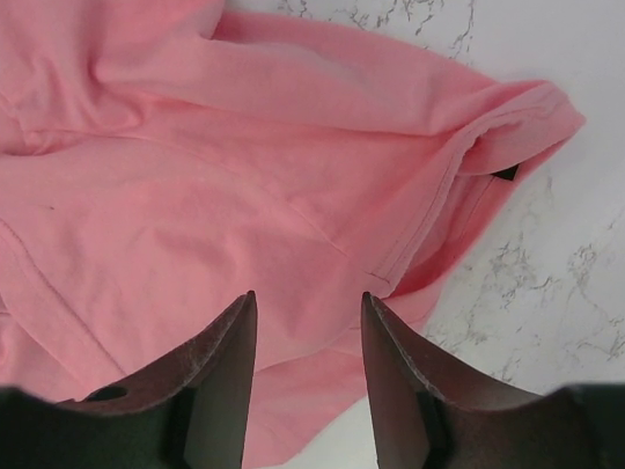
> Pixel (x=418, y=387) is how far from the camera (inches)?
Approximately 3.0 inches.
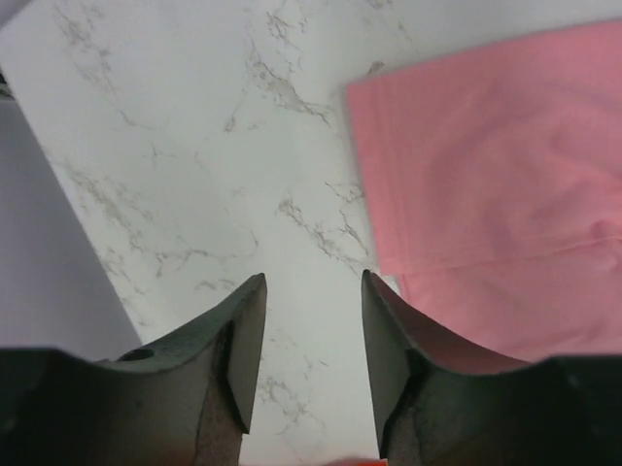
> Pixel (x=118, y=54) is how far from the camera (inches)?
Approximately 11.5 inches.
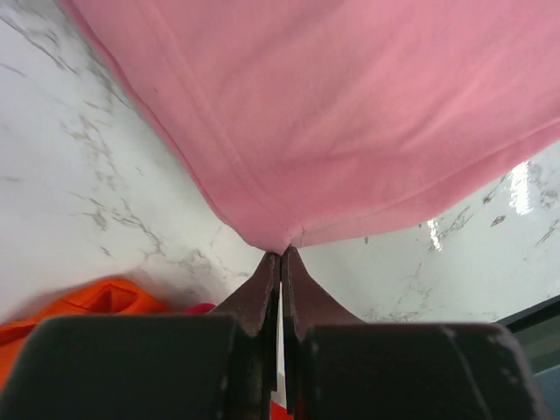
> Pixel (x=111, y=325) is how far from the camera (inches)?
Approximately 1.3 inches.
